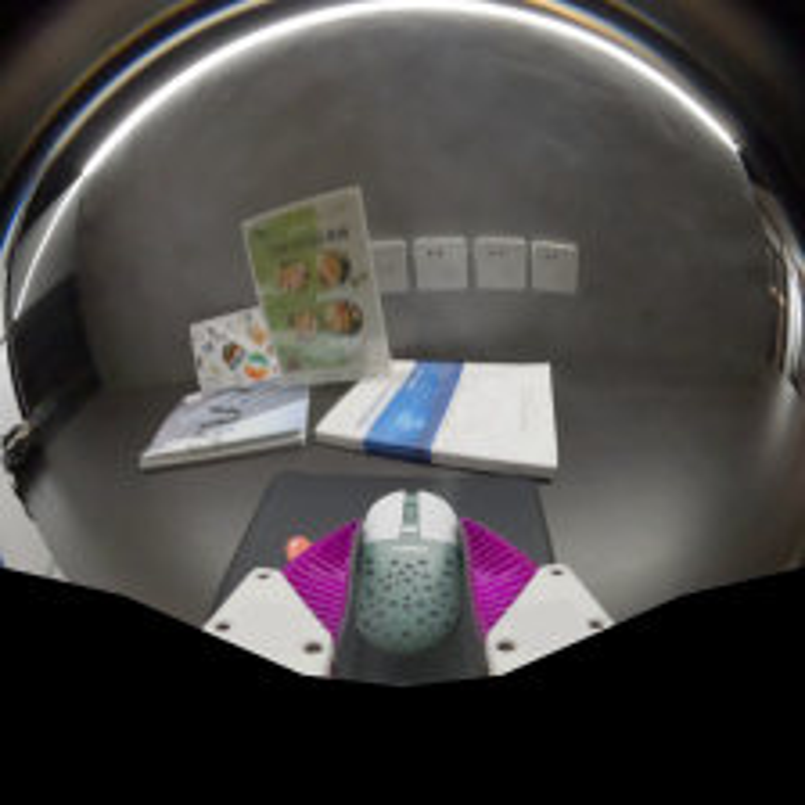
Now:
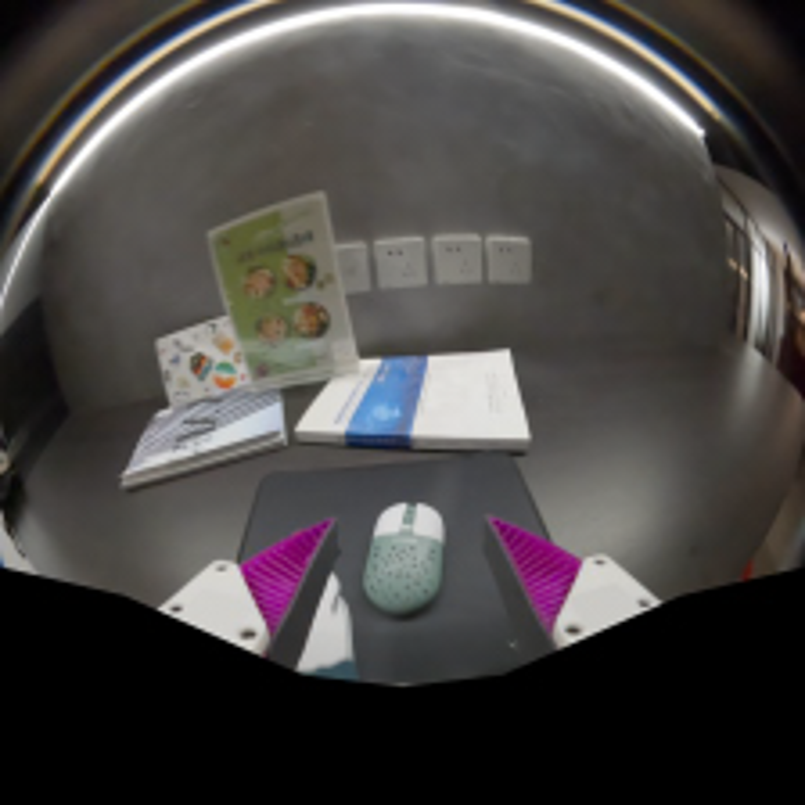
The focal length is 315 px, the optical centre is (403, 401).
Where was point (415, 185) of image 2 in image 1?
[457, 183]
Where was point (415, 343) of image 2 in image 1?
[452, 348]
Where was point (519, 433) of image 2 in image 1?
[546, 458]
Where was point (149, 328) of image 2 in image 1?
[184, 313]
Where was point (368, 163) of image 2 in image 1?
[408, 158]
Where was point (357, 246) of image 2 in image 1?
[396, 244]
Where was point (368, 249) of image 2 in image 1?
[407, 248]
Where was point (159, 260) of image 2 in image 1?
[196, 248]
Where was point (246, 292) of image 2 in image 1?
[279, 286]
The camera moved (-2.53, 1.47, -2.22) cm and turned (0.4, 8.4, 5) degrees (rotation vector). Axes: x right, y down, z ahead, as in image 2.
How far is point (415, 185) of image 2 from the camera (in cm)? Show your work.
Same point in image 1: (457, 183)
Lens distortion: too large to triangulate
Depth by eye ≈ 45.5 cm
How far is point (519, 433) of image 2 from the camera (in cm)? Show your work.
Same point in image 1: (546, 458)
Lens distortion: too large to triangulate
Depth by eye ≈ 35.6 cm
